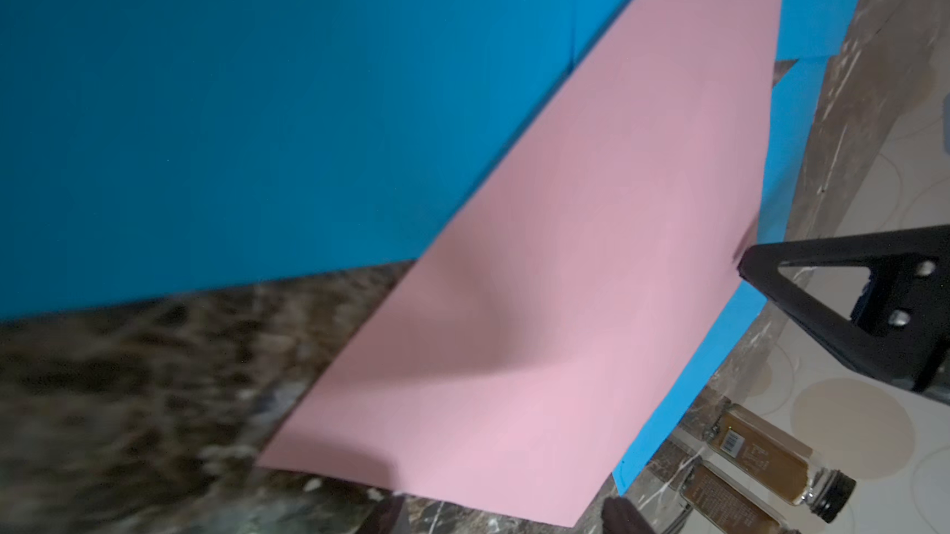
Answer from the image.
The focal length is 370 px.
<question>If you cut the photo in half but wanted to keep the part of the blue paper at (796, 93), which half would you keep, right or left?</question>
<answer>right</answer>
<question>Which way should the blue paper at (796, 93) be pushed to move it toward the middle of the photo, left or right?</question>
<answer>left</answer>
